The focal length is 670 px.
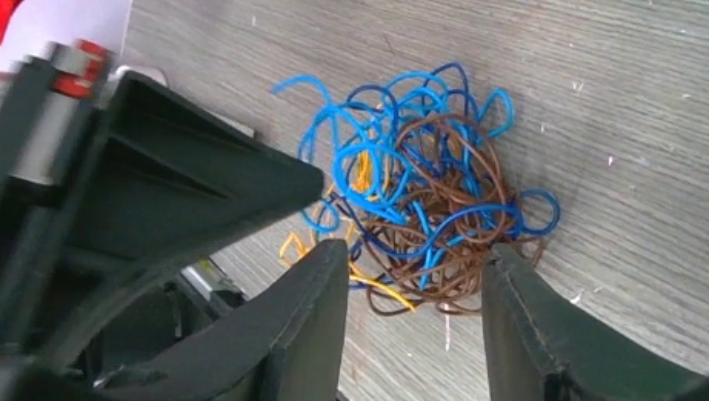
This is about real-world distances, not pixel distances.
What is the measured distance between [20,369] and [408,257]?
224 millimetres

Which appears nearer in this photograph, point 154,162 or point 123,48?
point 154,162

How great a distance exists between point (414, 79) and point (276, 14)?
0.470 ft

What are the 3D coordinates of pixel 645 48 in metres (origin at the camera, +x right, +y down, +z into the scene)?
(0.108, -0.056, 0.235)

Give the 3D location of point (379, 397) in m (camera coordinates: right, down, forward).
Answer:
(0.014, 0.101, 0.345)

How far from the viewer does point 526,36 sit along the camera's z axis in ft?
0.91

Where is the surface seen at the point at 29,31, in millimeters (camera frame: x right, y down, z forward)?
(-309, -163, 664)

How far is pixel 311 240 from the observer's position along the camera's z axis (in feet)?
1.30

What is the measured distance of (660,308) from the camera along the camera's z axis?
229 millimetres

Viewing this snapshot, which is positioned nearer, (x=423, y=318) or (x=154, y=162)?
(x=154, y=162)

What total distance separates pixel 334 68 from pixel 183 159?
17.1 centimetres

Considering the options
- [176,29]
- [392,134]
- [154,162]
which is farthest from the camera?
[176,29]

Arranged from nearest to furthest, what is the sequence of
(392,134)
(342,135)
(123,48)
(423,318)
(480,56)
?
(392,134), (480,56), (423,318), (342,135), (123,48)

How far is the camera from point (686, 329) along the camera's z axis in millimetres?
222

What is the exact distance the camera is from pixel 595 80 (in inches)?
9.88

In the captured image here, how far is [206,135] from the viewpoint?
0.777 ft

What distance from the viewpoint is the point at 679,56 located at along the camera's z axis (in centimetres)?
22.5

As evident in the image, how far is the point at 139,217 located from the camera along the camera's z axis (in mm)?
214

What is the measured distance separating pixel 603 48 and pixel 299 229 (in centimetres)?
21.7

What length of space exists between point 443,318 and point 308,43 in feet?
0.62

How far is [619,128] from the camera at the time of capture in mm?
243

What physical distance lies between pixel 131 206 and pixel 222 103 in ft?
0.91
